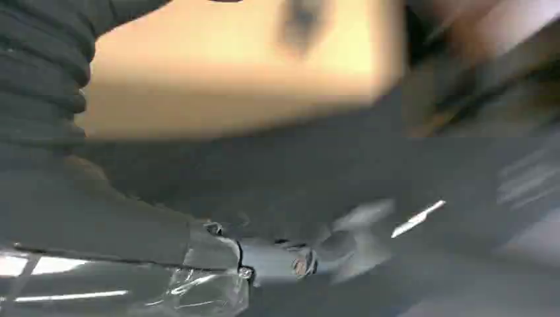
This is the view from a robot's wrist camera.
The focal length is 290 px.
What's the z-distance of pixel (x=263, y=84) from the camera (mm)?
352 millimetres

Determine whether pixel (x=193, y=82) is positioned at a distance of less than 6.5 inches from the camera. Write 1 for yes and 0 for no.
0

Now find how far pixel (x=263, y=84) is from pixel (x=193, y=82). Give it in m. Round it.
0.08 metres

